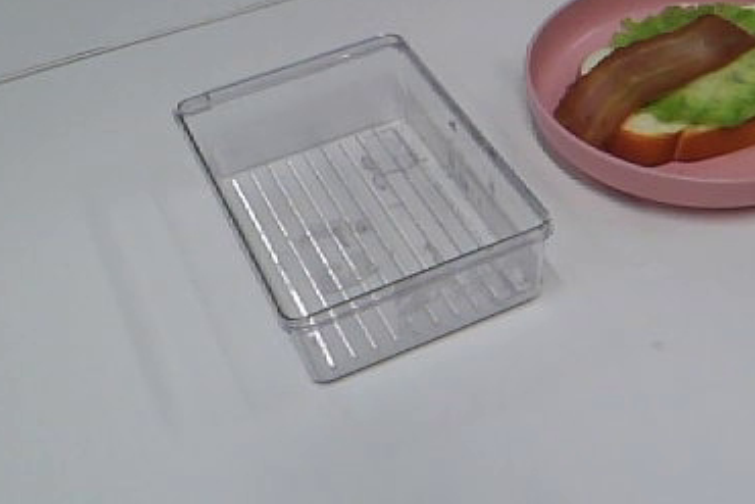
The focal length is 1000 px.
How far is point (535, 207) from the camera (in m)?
0.475
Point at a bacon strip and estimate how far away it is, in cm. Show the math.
Pixel: (641, 72)
Opposite edges: (566, 126), (727, 20)
Span in the image = sqrt((727 - 566)^2 + (126 - 20)^2) = 193 px
Actual span: about 11.5 cm
Depth = focal length * actual span / span in the image = 1000 * 11.5 / 193 = 59.6 cm
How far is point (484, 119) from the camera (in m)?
0.598
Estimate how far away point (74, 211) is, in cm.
56.2
